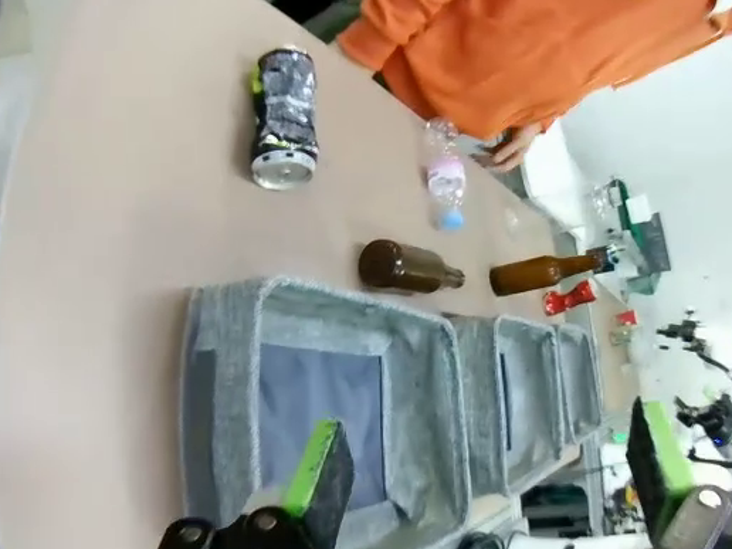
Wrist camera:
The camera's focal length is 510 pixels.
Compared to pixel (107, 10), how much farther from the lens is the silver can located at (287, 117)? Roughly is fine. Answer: around 10 cm
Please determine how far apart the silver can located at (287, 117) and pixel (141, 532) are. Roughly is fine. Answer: around 36 cm
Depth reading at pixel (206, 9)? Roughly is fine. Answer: around 44 cm
